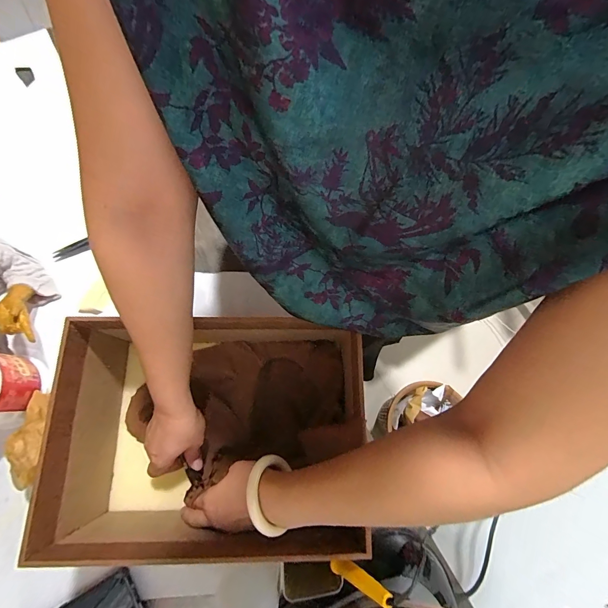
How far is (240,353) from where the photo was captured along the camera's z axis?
524 mm

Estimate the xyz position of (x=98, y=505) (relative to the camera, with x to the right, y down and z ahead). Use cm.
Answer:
(-27.6, 27.1, 44.5)

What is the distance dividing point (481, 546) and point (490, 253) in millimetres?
677

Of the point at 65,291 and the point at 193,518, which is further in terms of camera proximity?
the point at 65,291

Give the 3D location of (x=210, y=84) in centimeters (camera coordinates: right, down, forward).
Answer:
(-5.5, -13.0, 19.9)

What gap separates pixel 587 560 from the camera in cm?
48.7

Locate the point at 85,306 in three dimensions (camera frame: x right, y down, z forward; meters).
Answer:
(-0.379, 0.005, 0.580)

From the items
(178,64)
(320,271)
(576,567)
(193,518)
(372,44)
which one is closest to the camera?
(372,44)

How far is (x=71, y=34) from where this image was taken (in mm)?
182

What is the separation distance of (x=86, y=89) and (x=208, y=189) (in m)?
0.09

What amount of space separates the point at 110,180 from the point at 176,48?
0.335ft

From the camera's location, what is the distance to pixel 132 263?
280 millimetres

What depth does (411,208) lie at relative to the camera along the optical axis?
183 mm

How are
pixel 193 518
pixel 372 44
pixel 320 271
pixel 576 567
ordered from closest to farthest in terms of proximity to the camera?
pixel 372 44, pixel 320 271, pixel 193 518, pixel 576 567

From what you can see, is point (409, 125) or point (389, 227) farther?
point (389, 227)

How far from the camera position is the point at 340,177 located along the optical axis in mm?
198

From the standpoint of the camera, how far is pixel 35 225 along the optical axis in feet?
2.57

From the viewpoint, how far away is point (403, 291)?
280mm

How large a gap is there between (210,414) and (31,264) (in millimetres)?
411

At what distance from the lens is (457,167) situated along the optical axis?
15.8cm

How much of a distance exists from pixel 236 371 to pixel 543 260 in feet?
1.44

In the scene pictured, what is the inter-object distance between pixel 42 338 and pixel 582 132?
72.7cm

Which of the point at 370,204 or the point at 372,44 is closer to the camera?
the point at 372,44
